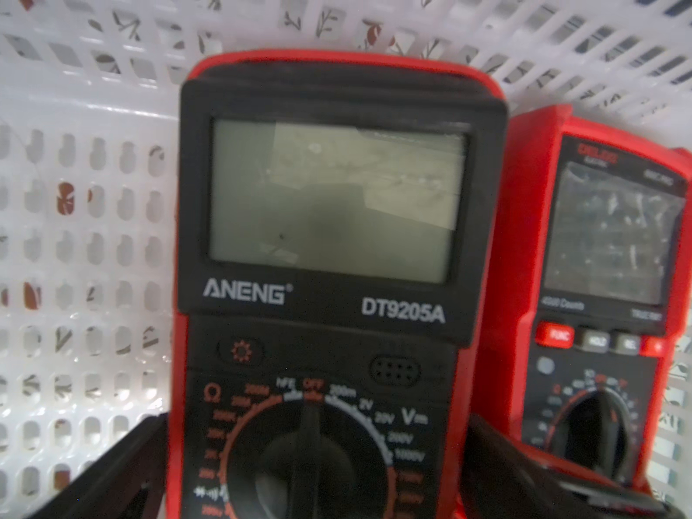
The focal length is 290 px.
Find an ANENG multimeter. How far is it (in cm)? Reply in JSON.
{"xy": [340, 157], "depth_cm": 6.9}
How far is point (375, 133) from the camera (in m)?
0.07
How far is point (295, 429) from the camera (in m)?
0.07
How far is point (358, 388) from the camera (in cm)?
7.3
